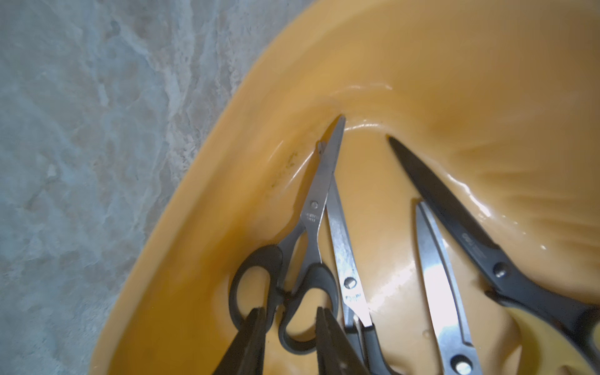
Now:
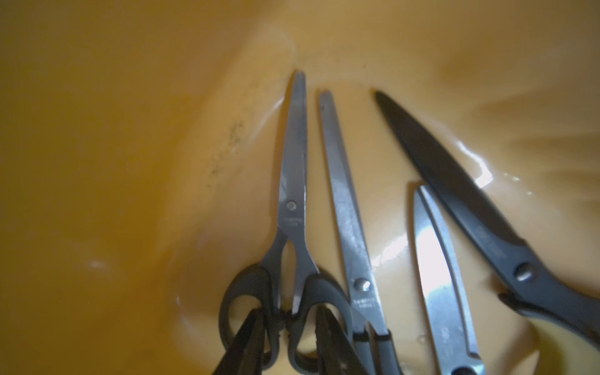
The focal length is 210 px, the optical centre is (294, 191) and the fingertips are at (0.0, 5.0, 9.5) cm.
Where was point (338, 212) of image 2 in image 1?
[331, 225]
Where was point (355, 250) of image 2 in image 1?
[344, 254]
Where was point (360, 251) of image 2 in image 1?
[347, 255]
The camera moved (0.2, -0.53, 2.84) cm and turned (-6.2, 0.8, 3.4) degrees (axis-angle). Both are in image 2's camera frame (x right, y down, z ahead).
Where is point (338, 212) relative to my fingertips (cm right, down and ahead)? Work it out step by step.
Same point in image 1: (331, 225)
Lens distortion: small, but non-square pixels can throw off triangulation
Depth ≈ 9.4 cm
Right of the camera = (x - centre x) × depth / focal length = (338 - 294) × 9.4 / 210 = 2.0 cm
Down from the camera = (y - centre y) × depth / focal length = (212 - 191) × 9.4 / 210 = 0.9 cm
From the fingertips = (right, down, depth) - fingertips = (2.0, 0.9, 9.4) - (0.0, 5.0, 9.5) = (2.0, -4.1, -0.1) cm
Between the fingers? no
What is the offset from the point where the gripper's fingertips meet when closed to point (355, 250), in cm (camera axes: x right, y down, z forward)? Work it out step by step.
Same point in image 1: (344, 254)
Lens distortion: small
With the camera's turn undone = (344, 254) rotated by (6.2, -0.8, -3.4) degrees = (343, 227)
Parallax in y = 227 - 250 = -23 px
Pixels from centre = 227 - 191 = 36 px
Depth = (focal length × move down - pixels from centre × move ahead) / parallax = (210 × (-0.53) - 36 × 2.84) / (-23) = (-111.3 - 102.24) / (-23) = -213.54 / (-23) = 9.3 cm
Right of the camera ≈ 2.7 cm
Down from the camera ≈ 2.4 cm
From the fingertips = (right, down, depth) - fingertips = (2.7, 2.4, 9.3) - (0.0, 5.0, 9.5) = (2.7, -2.6, -0.2) cm
Between the fingers? no
